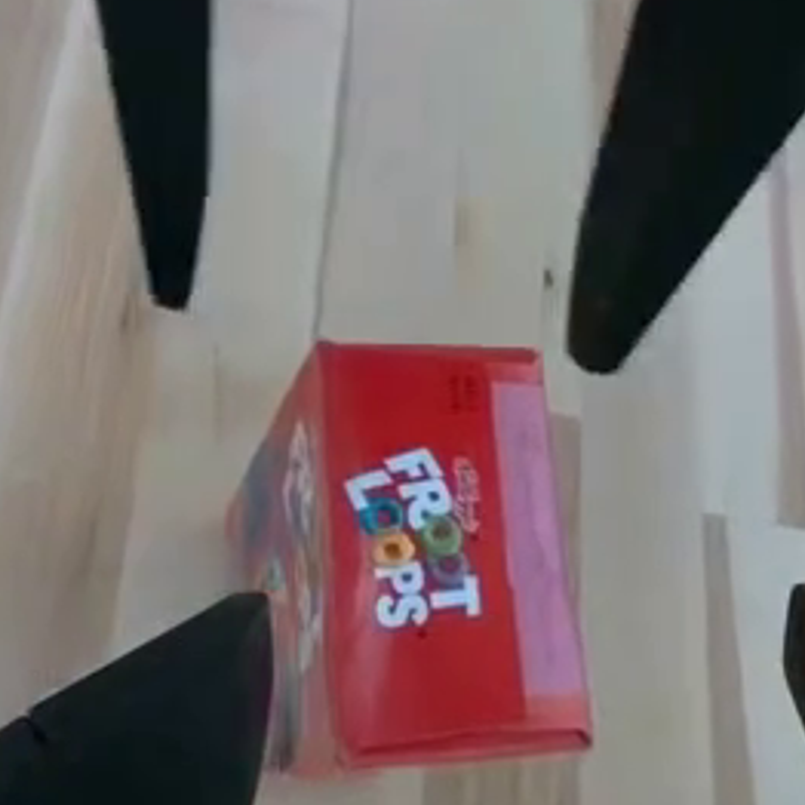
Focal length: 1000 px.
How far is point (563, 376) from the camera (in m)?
0.331
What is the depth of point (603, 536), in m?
0.317
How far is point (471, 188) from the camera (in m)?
0.344
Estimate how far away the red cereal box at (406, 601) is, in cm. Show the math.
Physical span: about 7.1 cm
Opposite edges: (369, 344), (429, 761)
Span in pixels = sqrt((429 - 369)^2 + (761 - 344)^2) = 421 px
Distance from the camera = focal length * physical span / span in pixels = 1000 * 7.1 / 421 = 16.9 cm
